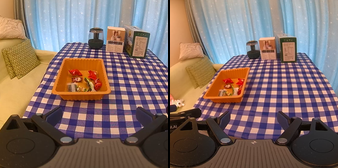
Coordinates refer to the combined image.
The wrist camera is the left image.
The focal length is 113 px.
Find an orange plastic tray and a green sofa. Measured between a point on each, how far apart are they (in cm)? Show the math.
Orange plastic tray: pixel (60, 81), depth: about 45.5 cm
Green sofa: pixel (4, 90), depth: about 86.3 cm
Gap in the image plane: about 83.6 cm
Depth gap = 86.3 - 45.5 = 40.8 cm
Straight-line distance = sqrt(gap in the image plane^2 + depth gap^2) = sqrt(83.6^2 + 40.8^2) = 93.0 cm
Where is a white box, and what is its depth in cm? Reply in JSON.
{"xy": [115, 39], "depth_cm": 79.7}
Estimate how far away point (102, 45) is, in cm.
88.0
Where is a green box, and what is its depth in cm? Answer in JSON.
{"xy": [137, 41], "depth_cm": 71.8}
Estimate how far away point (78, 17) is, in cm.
104.6
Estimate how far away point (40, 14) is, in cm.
108.8
